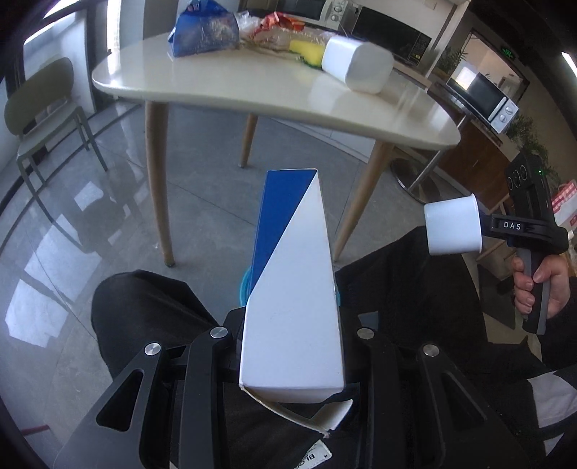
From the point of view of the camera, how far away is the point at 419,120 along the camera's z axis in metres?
0.208

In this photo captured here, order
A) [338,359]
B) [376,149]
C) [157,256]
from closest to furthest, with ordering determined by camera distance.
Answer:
1. [338,359]
2. [376,149]
3. [157,256]

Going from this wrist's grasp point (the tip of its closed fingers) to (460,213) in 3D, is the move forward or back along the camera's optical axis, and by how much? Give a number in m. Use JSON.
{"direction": "forward", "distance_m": 0.038}

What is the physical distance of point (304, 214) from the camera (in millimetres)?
102

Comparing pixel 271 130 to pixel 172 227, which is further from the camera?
pixel 271 130

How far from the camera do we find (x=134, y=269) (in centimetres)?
70.1

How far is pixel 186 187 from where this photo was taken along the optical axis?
3.139 ft

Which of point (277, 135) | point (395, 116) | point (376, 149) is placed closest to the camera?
point (395, 116)

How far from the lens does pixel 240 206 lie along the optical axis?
3.186 ft

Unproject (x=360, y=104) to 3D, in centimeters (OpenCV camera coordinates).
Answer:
(6.2, -12.2, 16.9)

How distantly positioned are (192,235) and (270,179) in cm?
82.3

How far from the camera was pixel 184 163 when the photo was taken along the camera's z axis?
103.0cm

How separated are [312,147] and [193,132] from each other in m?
0.778

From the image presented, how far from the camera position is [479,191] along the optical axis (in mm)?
1503

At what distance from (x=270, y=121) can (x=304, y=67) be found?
1.360 meters

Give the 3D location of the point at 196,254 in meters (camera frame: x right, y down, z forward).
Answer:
(-0.375, 0.063, 0.806)

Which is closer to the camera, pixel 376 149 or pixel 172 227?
pixel 376 149

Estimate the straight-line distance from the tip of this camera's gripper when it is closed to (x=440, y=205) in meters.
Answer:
0.174

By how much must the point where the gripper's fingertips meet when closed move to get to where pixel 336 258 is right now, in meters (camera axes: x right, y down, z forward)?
(0.181, 0.048, 0.767)

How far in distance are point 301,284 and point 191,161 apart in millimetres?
1193

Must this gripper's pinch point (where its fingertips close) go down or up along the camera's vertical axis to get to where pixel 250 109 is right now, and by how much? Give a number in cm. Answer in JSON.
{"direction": "up", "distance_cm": 11.9}

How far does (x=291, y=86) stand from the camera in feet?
0.508

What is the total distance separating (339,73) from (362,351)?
0.791ft

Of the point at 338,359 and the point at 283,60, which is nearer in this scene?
the point at 338,359

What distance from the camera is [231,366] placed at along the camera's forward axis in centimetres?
6.6

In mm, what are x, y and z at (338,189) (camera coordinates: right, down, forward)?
(250, -268, 1181)

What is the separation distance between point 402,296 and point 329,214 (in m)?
0.742
